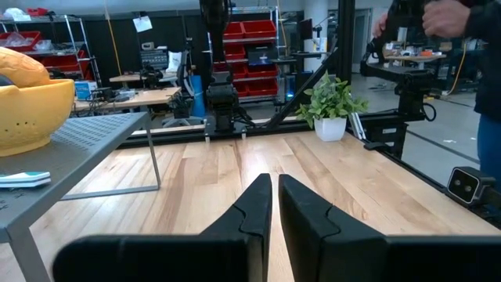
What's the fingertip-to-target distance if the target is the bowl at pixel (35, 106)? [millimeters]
283

